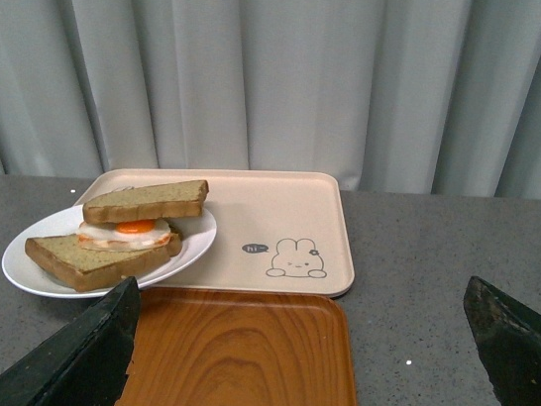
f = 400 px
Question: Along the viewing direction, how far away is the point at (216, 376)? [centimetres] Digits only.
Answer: 34.0

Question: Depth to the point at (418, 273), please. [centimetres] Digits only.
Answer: 45.6

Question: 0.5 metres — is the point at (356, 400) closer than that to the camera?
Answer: yep

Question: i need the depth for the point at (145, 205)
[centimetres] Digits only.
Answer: 43.2

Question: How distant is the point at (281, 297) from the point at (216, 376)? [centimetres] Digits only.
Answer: 10.5

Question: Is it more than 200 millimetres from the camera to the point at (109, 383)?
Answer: nope

